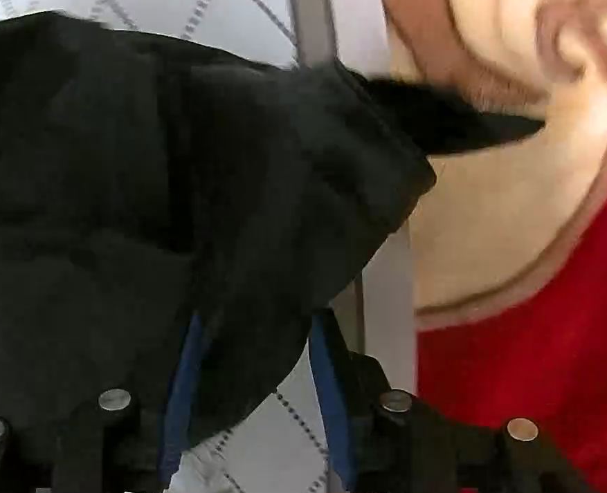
**Question:** How far does the camera sit from the spot at pixel <131, 82> (m)? Leave out the unit.
**Answer:** 0.139

**Question:** What distance is the spot at pixel <443, 62> from the camera at (m)? Leave out the unit.
**Answer:** 0.168

**Question:** From this vantage point, how far off is the spot at pixel <481, 5> (m)? Leave out the unit.
**Answer:** 0.160

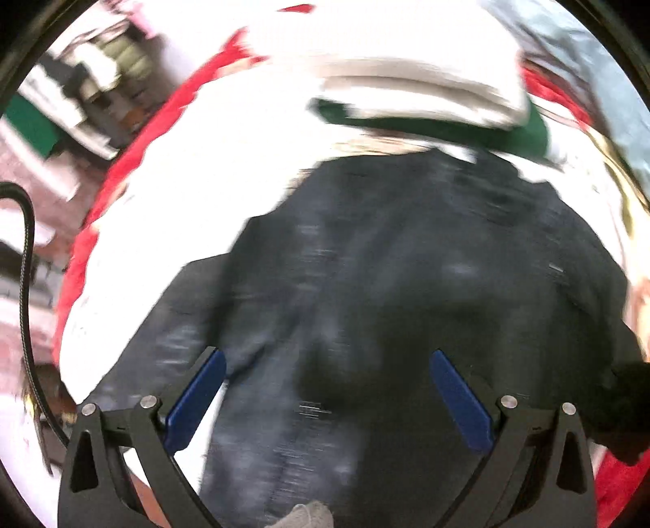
**Question:** How far does the camera sit from the spot at pixel <228, 275> (m)? Leave out the unit.
**Answer:** 0.262

**Question:** What distance is the spot at pixel <230, 396> from the camera at (m)? Leave out the unit.
**Answer:** 0.229

**Question:** From this vantage point, how far off is the spot at pixel <392, 347> (m)? Leave out the unit.
**Answer:** 0.218

